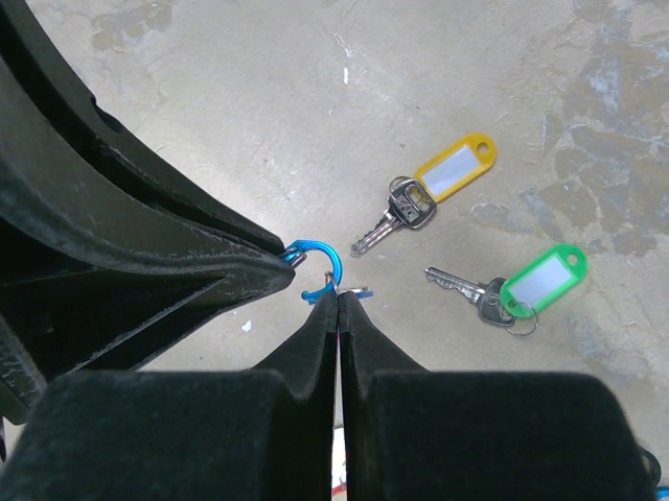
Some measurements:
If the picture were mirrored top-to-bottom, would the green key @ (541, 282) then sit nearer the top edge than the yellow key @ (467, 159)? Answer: Yes
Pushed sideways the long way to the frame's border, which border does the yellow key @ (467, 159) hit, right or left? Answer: Left
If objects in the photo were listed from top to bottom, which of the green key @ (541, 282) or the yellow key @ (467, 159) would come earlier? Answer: The yellow key
